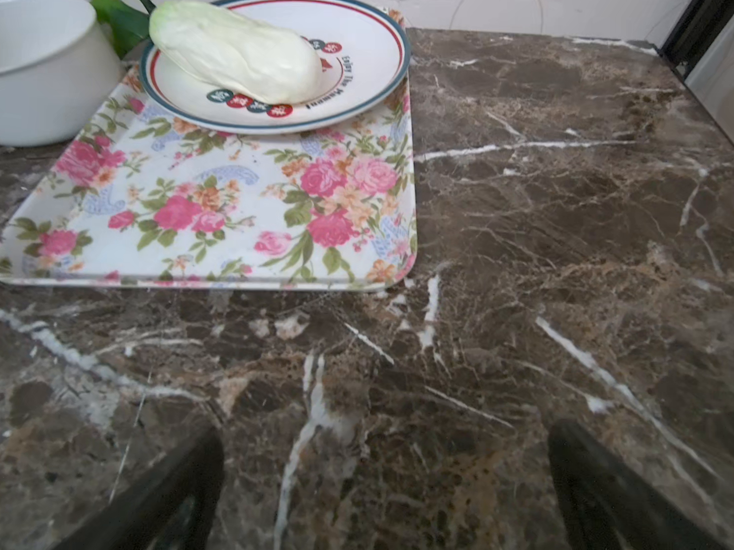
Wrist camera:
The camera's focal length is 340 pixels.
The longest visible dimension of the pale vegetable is 5.0 inches.
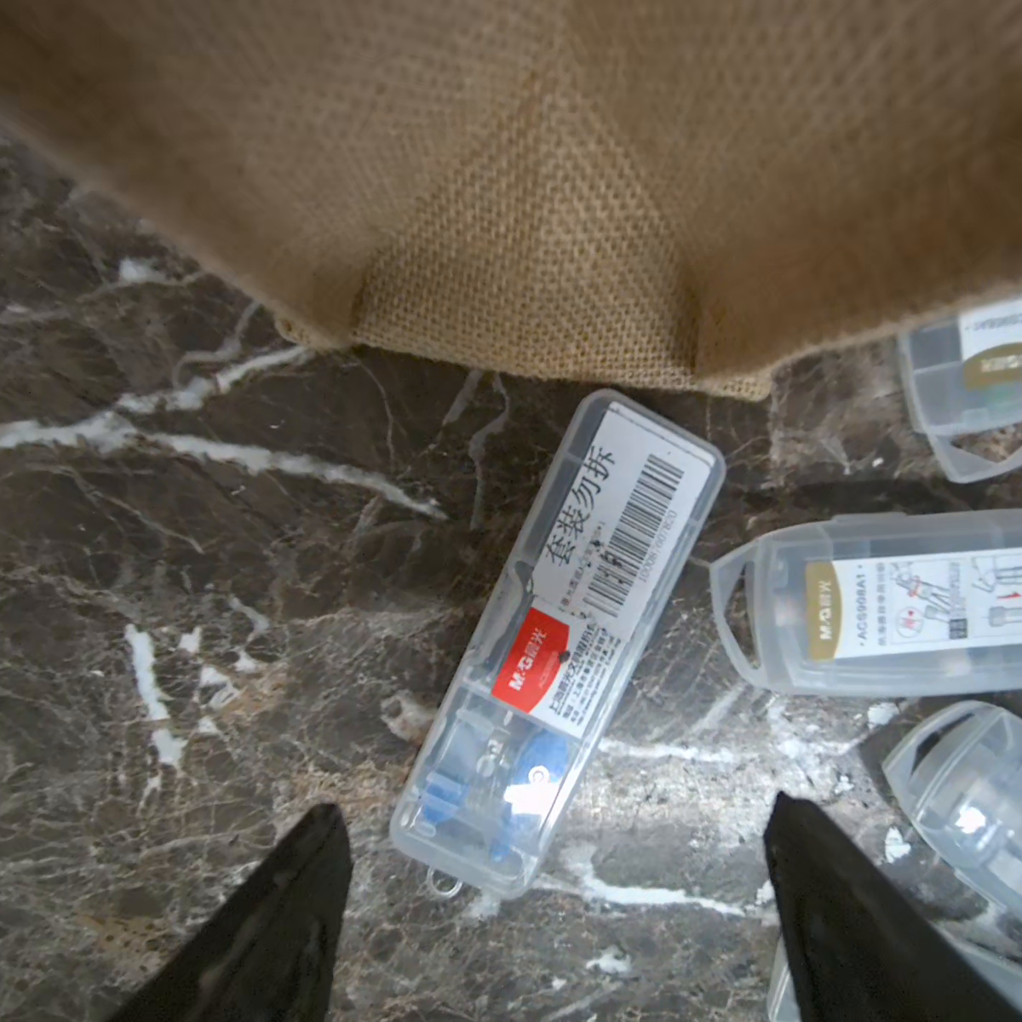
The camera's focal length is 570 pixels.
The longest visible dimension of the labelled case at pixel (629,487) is 4.9 inches.
